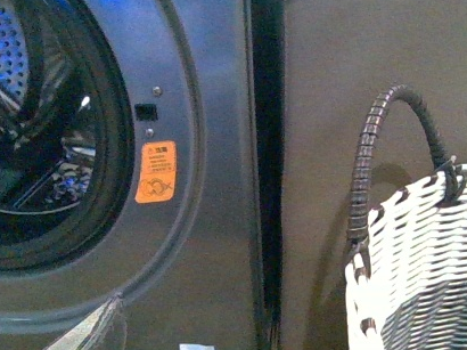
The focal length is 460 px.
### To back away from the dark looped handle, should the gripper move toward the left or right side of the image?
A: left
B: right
A

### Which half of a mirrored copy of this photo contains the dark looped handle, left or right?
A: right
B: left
B

